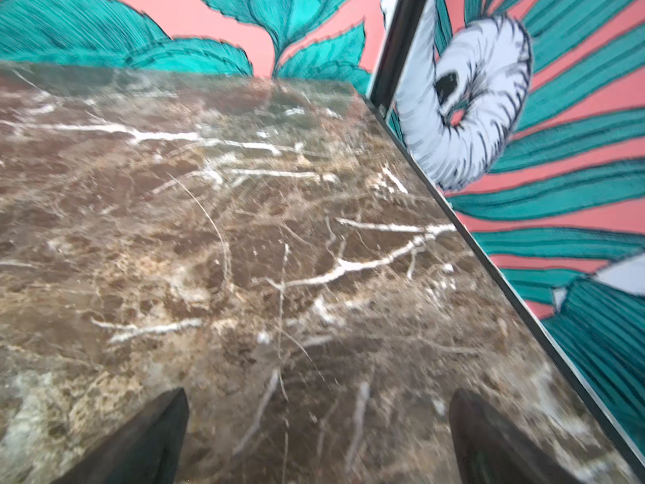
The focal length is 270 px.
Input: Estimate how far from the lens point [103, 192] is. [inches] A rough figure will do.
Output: The depth is 8 inches.
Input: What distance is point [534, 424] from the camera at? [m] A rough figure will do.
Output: Estimated at 0.16 meters.
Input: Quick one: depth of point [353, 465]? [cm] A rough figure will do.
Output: Roughly 14 centimeters.
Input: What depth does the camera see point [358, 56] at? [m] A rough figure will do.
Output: That's 0.43 meters.
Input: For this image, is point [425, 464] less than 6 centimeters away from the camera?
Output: no
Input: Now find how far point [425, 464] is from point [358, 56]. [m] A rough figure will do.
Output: About 0.48 meters apart.
